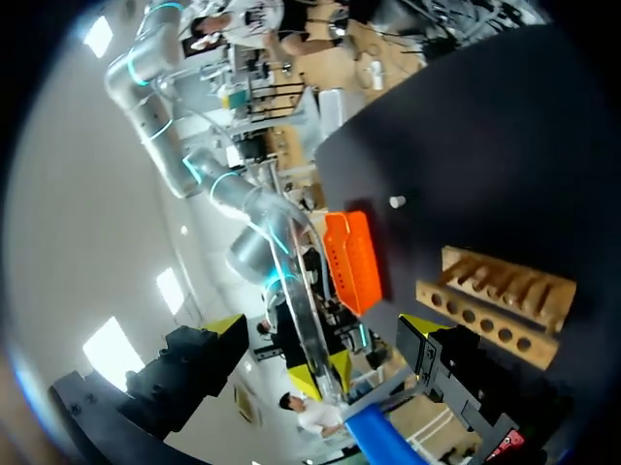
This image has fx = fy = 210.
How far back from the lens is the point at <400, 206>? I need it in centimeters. 39.7 centimeters
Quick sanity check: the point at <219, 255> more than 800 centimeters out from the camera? nope
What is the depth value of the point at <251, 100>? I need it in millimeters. 1885 millimeters
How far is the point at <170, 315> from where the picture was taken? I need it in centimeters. 222.0 centimeters
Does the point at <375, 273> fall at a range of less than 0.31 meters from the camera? nope
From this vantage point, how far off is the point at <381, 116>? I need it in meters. 0.339 meters
